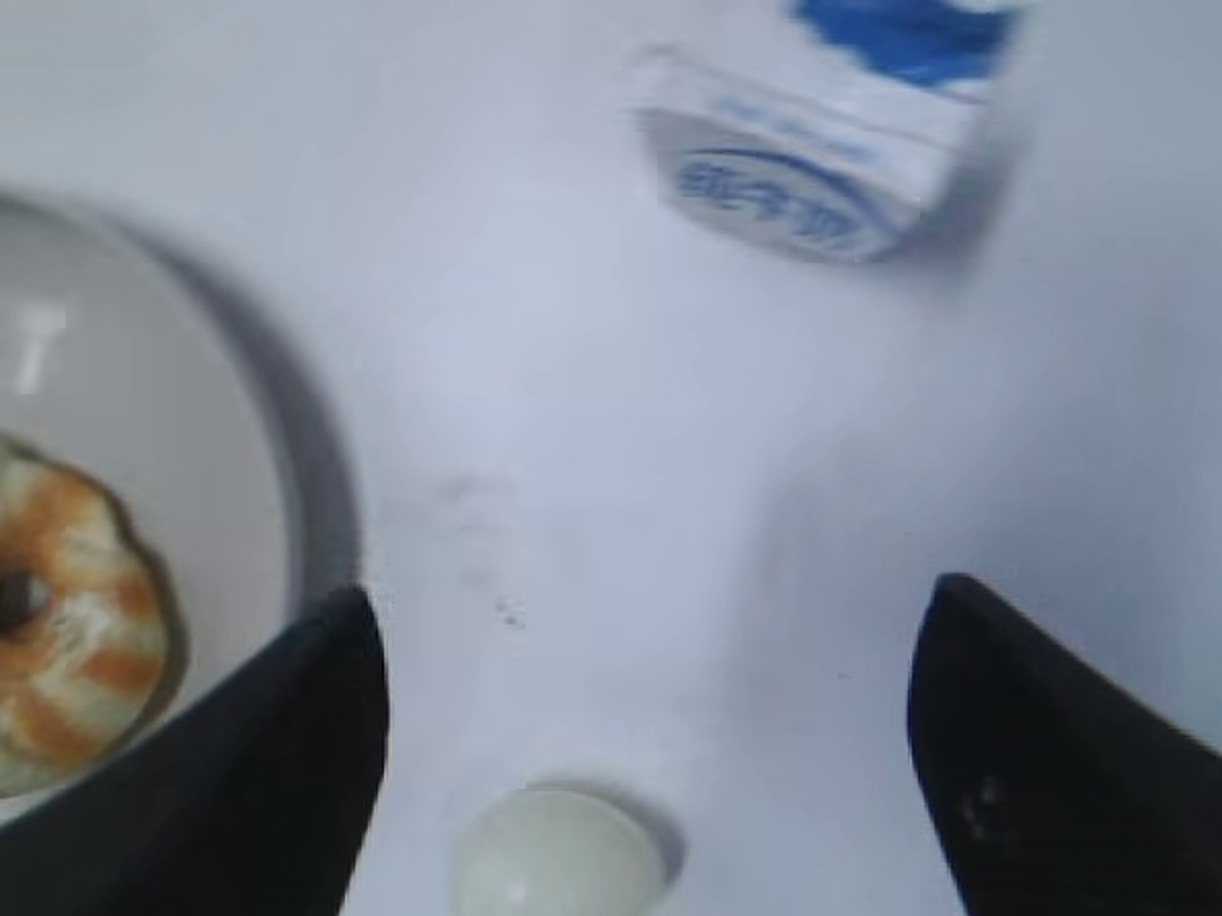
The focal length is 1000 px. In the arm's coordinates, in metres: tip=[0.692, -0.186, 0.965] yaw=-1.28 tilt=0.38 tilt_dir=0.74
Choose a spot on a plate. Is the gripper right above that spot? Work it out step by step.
Plate: pixel (216, 463)
Where the gripper would land: (745, 486)
Error right in the picture ≈ -0.163 m
Error up in the picture ≈ 0.007 m
Picture right, in the arm's axes = (cos(yaw), sin(yaw)) = (cos(-1.28), sin(-1.28)) = (0.287, -0.958)
Picture up, in the arm's axes = (-sin(yaw), cos(yaw)) = (0.958, 0.287)
Move = error right * picture right + error up * picture up = -0.163 * (0.287, -0.958) + 0.007 * (0.958, 0.287) = (-0.040, 0.158) m
Target = tip + move = (0.692, -0.186) + (-0.040, 0.158) = (0.652, -0.028) m
Distance to move = sqrt((-0.040)^2 + 0.158^2) = 0.163 m
Lined up (within 0.02 m)? 0.163 >= 0.02, so no
